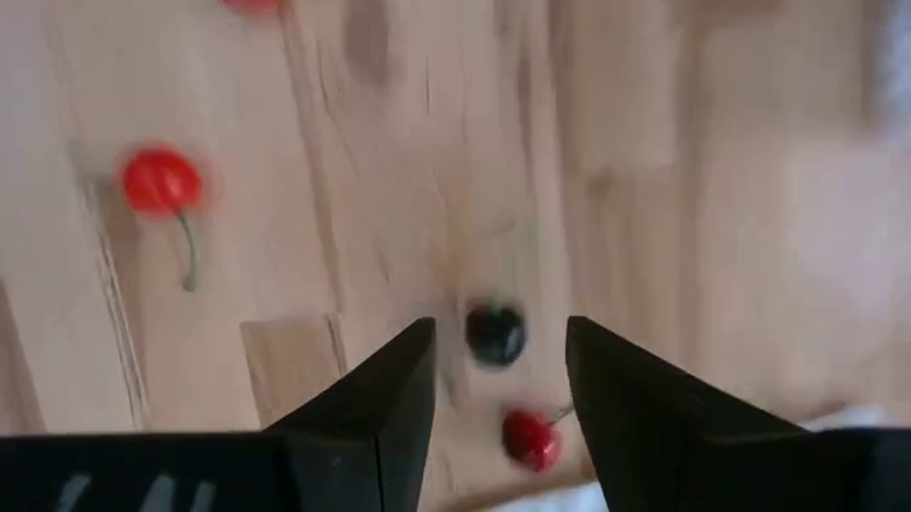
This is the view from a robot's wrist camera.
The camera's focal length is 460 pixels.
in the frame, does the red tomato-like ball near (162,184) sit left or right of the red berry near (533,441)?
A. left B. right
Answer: A
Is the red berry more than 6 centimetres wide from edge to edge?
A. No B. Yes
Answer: A
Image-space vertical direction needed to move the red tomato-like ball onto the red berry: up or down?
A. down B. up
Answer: A
